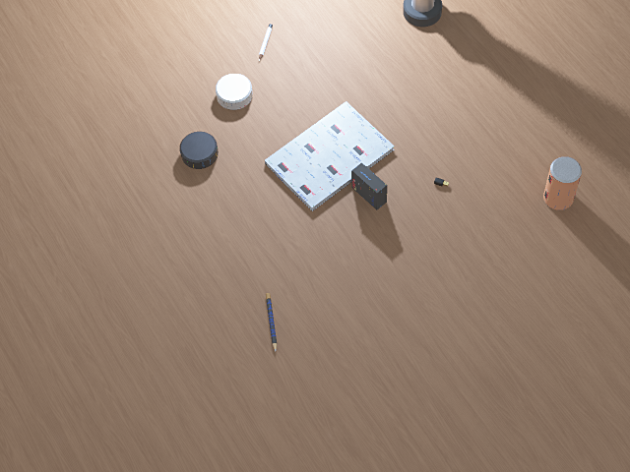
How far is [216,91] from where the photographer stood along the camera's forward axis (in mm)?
2799

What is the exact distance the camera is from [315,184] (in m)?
2.685

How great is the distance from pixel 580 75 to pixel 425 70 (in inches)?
14.19

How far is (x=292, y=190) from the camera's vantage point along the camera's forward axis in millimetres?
2696

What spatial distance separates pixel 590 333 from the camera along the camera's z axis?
2.500 meters

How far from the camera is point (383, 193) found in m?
2.624

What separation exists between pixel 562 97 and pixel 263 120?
69.5 cm

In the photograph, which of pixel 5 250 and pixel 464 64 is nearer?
pixel 5 250

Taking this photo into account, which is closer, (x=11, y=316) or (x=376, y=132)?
(x=11, y=316)

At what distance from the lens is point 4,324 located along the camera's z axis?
255.9cm

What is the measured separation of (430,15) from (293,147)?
1.584ft

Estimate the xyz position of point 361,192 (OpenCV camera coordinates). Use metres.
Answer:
(0.103, -0.097, 2.665)

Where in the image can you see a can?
(233, 91)

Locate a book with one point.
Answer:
(328, 155)

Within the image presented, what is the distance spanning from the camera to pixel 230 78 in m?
2.813

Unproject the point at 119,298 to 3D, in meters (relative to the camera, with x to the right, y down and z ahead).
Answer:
(-0.418, 0.134, 2.580)

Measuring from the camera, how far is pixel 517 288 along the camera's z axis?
2557 millimetres

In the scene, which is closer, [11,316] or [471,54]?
[11,316]

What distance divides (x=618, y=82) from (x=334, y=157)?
69.5cm
